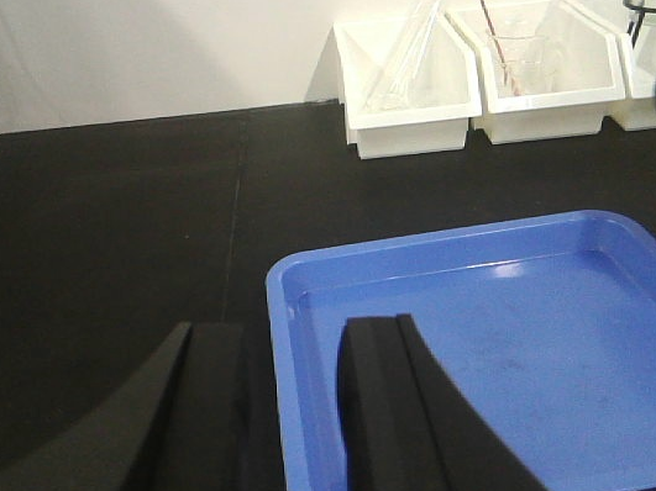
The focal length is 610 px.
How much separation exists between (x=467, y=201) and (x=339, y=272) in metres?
0.19

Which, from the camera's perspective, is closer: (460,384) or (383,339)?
(383,339)

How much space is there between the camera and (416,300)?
1.745 ft

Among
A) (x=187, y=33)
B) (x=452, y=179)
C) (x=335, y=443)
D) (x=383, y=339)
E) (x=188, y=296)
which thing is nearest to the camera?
(x=383, y=339)

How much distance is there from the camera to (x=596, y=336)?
0.48m

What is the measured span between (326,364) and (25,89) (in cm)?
68.5

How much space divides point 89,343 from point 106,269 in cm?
10.4

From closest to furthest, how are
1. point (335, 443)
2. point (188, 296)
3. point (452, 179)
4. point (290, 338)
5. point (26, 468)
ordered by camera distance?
point (26, 468) → point (335, 443) → point (290, 338) → point (188, 296) → point (452, 179)

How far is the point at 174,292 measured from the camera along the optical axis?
56.8cm

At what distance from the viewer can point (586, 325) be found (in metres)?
0.49

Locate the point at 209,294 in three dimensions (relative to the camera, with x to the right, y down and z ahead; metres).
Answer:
(-0.109, 0.045, 0.562)

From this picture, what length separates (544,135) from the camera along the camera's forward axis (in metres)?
0.75

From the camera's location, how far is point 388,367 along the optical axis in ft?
0.32

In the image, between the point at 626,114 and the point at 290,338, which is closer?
the point at 290,338

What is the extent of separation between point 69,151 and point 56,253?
264 mm

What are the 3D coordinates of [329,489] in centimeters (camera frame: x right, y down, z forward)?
(0.0, 15.3, 39.8)

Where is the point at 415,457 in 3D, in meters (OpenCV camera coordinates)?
(0.011, 0.026, 0.079)

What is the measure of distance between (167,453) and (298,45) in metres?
0.86

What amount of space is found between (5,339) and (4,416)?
93 mm

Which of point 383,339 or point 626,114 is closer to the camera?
point 383,339

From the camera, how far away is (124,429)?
0.08 metres

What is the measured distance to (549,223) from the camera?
561mm

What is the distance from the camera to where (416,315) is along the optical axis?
20.39 inches
